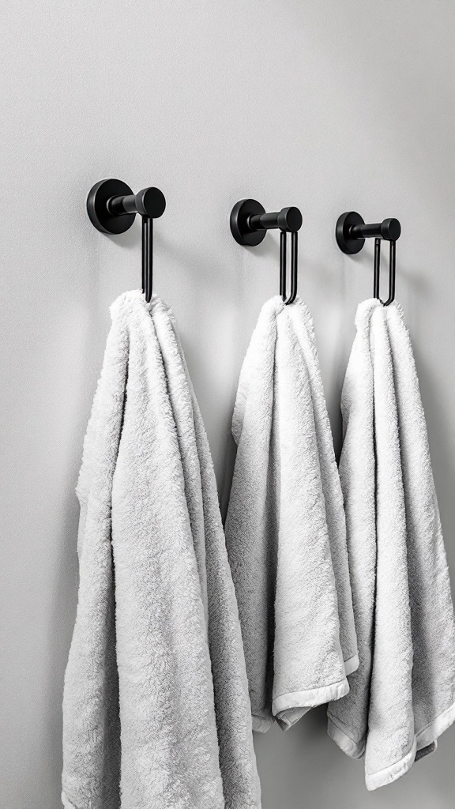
How long would the matte black hardware at column 122, row 213 be if I held it up to a ruler?
Answer: 4.6 inches
Can you estimate how wide the round hook mounting plate at column 102, row 206 actually is?
Answer: 1.9 inches
